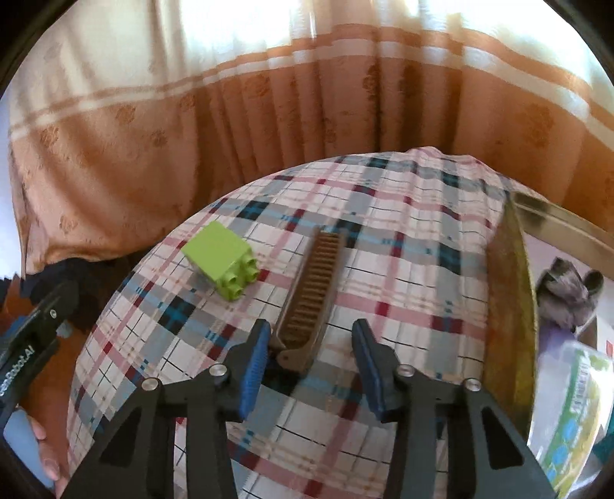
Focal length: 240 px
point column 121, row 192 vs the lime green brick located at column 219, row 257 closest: The lime green brick located at column 219, row 257
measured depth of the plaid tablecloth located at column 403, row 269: 149mm
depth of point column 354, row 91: 342mm
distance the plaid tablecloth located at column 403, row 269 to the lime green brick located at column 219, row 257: 118mm
